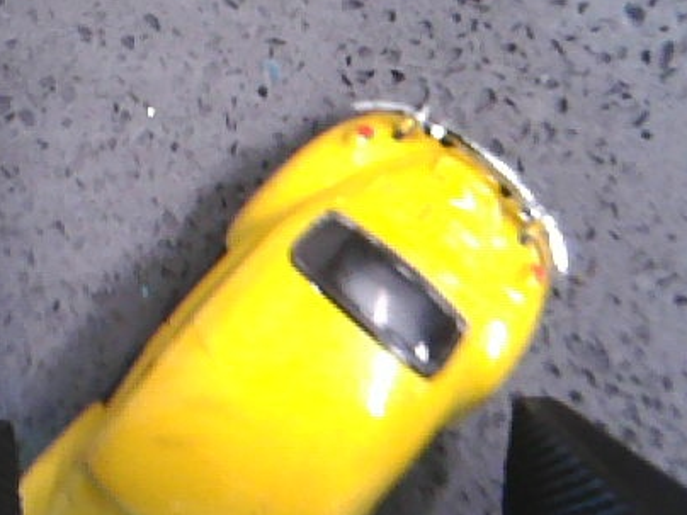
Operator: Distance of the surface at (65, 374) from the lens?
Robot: 16.0 cm.
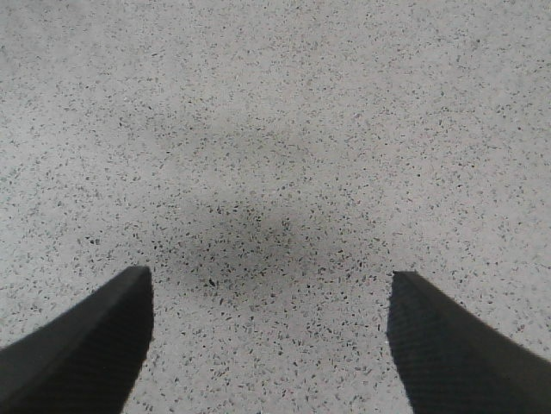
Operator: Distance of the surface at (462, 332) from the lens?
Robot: 8.3 cm.
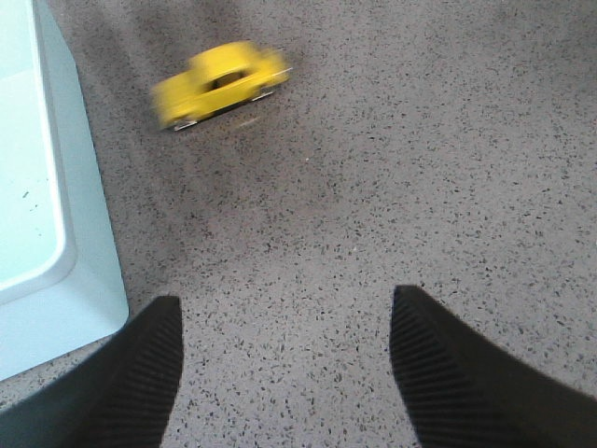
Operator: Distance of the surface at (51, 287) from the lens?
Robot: 22.0 cm.
